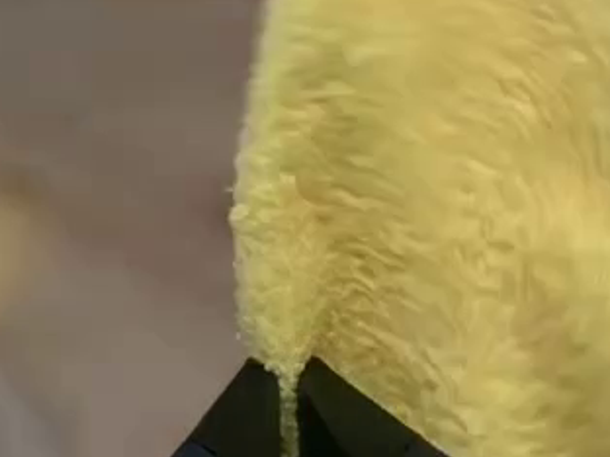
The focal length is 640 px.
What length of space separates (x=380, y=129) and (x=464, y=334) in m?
0.043

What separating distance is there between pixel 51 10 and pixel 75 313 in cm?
13.2

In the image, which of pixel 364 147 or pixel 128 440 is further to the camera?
pixel 128 440

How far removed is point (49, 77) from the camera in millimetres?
273

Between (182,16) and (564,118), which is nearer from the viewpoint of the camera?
(564,118)

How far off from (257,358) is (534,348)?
0.055 meters

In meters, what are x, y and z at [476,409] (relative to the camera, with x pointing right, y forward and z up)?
(0.031, 0.120, -0.034)

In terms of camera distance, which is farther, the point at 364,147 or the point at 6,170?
the point at 6,170

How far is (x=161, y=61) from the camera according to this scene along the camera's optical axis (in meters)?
0.216

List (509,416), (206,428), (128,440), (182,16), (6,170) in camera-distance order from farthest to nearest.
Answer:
(6,170), (128,440), (182,16), (509,416), (206,428)

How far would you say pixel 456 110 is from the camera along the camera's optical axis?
5.19 inches

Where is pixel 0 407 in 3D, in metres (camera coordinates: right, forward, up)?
(-0.170, 0.332, -0.100)

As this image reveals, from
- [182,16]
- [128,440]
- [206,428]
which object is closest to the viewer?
[206,428]

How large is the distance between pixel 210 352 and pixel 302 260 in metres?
0.098

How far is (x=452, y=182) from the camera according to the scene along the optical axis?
130 millimetres

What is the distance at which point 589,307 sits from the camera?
12.0cm

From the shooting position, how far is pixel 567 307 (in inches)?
4.78

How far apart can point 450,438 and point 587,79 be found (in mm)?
70

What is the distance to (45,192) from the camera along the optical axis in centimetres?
28.1

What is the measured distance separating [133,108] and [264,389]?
0.541 ft

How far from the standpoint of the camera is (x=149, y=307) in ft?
0.741

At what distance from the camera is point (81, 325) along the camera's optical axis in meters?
0.262

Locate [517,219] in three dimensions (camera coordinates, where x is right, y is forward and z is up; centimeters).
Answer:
(4.0, 12.7, 0.1)
